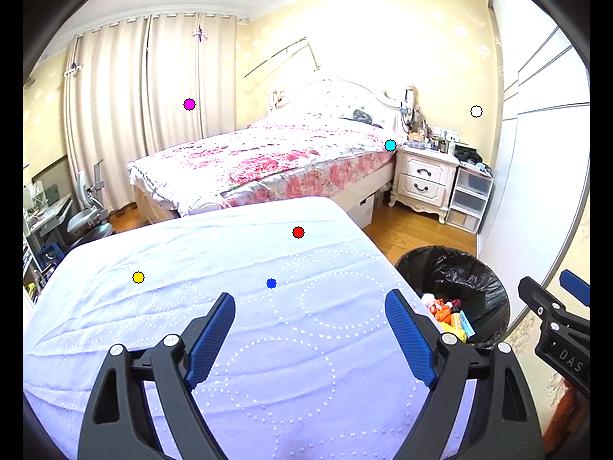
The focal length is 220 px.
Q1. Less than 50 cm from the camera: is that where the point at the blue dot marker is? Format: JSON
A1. {"value": true}

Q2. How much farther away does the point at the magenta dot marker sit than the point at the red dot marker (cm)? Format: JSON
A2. {"value_cm": 177}

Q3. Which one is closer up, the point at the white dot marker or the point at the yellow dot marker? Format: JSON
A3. {"value": "point at the yellow dot marker"}

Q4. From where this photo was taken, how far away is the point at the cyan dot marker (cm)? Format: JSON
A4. {"value_cm": 138}

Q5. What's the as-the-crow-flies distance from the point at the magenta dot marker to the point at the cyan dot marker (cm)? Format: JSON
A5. {"value_cm": 252}

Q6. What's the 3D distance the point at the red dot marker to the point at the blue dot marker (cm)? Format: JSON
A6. {"value_cm": 12}

